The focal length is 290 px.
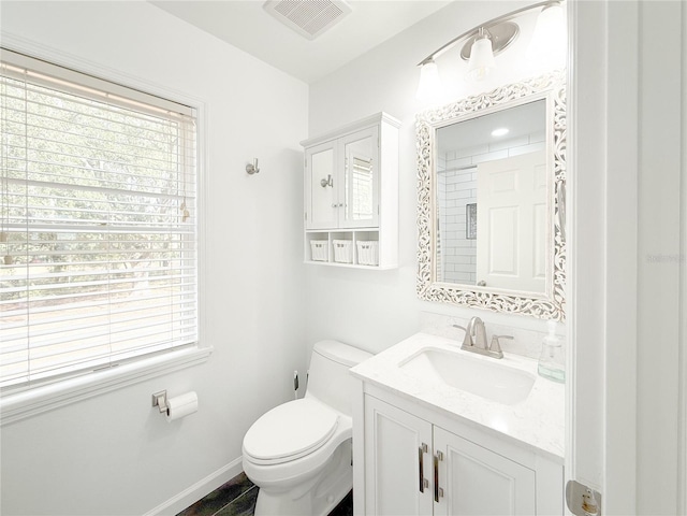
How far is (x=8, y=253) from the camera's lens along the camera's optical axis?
107 centimetres

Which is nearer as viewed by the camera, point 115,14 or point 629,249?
point 629,249

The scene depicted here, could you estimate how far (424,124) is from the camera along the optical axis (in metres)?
1.46

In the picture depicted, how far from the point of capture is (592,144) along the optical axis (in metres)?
0.39

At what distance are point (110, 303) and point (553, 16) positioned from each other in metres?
2.12

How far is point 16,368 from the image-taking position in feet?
3.63

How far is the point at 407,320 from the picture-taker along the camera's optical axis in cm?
158

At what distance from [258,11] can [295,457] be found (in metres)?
2.06

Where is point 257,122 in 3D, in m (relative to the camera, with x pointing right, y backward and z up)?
(-0.53, -1.79, 0.83)

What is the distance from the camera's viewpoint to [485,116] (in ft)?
4.22

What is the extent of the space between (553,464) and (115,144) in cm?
193

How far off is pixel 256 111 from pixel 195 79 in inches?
13.9

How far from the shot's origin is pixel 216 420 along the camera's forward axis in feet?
5.38

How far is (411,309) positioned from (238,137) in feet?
4.55

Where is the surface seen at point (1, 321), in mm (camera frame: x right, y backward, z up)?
(-1250, -1068, -234)

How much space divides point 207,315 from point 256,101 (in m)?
1.30

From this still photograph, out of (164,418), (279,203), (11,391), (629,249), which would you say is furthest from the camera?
(279,203)

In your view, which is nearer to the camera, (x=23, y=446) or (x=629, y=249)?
(x=629, y=249)

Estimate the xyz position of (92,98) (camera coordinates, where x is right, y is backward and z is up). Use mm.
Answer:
(-1067, -1244, 679)

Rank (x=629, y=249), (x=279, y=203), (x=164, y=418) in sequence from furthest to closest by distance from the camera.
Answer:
(x=279, y=203) → (x=164, y=418) → (x=629, y=249)

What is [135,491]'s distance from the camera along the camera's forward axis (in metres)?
1.36

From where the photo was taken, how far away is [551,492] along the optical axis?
2.38ft

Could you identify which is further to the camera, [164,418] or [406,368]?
[164,418]
